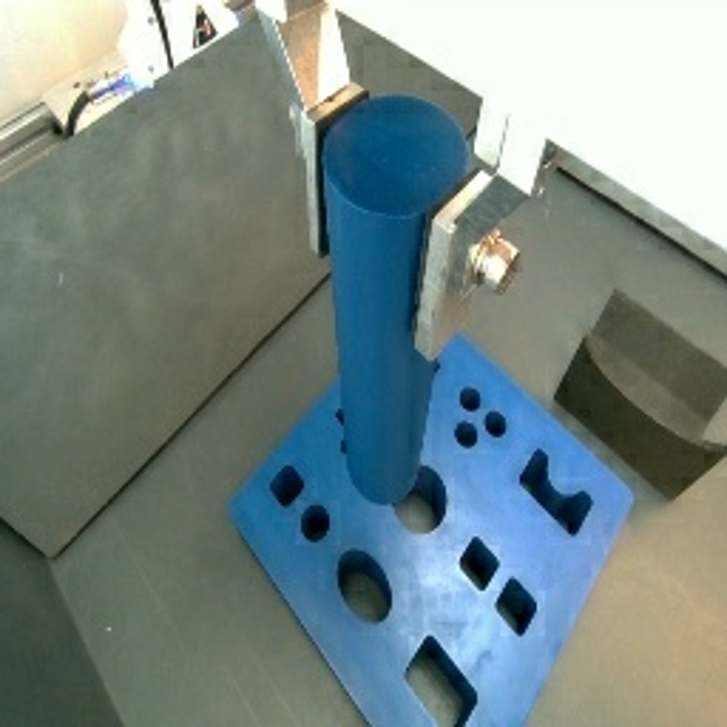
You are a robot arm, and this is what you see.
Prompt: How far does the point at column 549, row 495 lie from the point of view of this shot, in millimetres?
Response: 354mm, roughly.

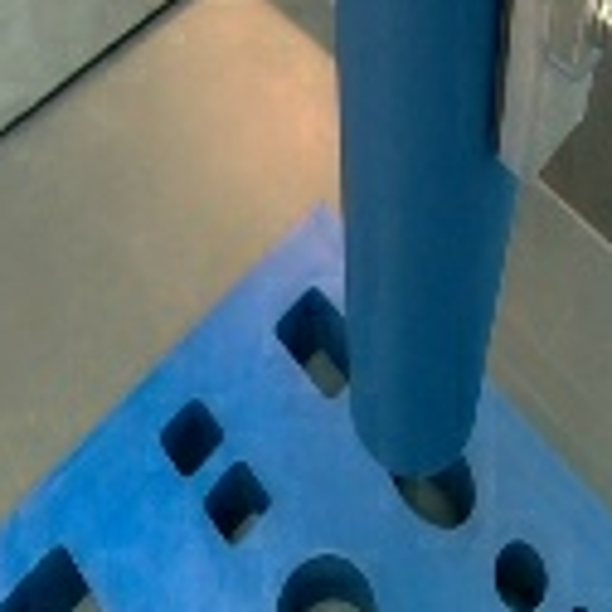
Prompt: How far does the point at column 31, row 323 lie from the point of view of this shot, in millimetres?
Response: 450mm, roughly.

